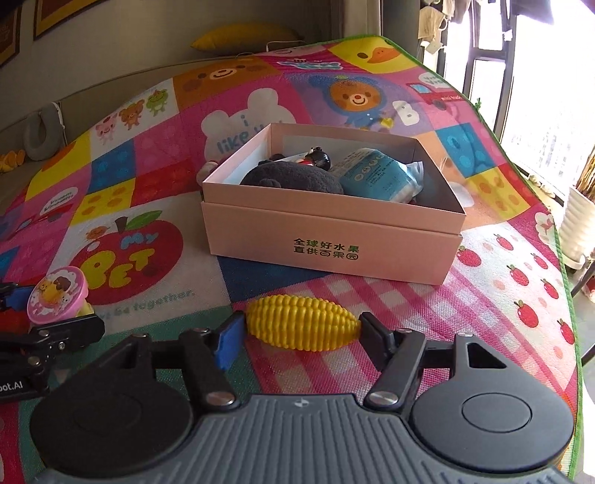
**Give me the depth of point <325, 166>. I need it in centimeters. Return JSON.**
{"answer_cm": 29.9}

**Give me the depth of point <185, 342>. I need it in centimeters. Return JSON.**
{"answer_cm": 8.5}

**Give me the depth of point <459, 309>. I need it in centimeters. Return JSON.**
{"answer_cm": 19.2}

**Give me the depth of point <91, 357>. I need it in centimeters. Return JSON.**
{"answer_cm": 14.6}

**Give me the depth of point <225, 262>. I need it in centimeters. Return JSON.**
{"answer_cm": 23.0}

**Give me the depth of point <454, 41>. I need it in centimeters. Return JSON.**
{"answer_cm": 216.1}

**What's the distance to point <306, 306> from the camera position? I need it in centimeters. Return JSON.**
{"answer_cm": 12.8}

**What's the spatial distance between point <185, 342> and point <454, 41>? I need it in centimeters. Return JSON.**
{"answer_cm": 370.6}

